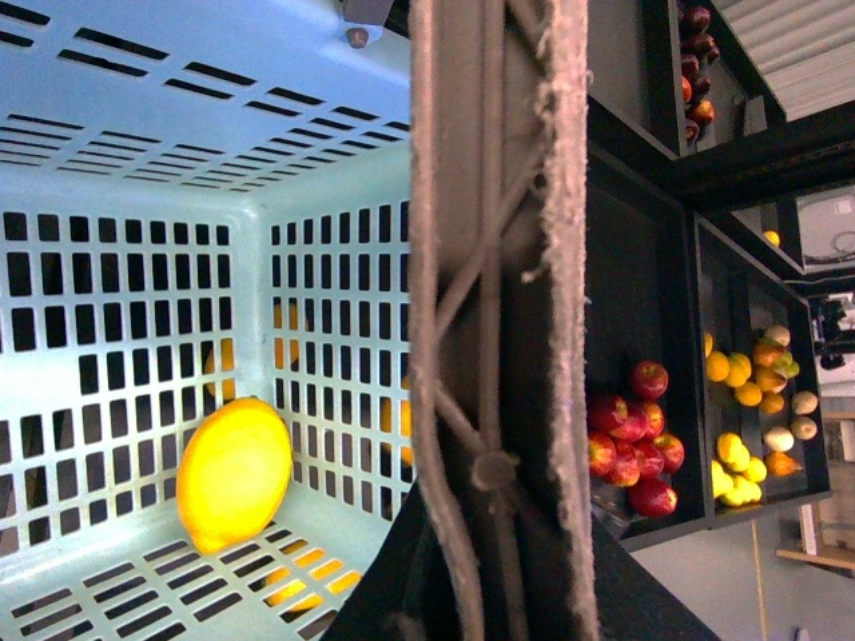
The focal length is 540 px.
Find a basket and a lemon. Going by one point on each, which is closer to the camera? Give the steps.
Basket: at (160, 120), depth ≈ 20.0 cm
Lemon: at (235, 474), depth ≈ 30.4 cm
Compare the depths: 20.0 < 30.4
Closer to the camera: basket
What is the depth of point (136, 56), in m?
0.15
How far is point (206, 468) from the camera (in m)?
0.30
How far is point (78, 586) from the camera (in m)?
0.27
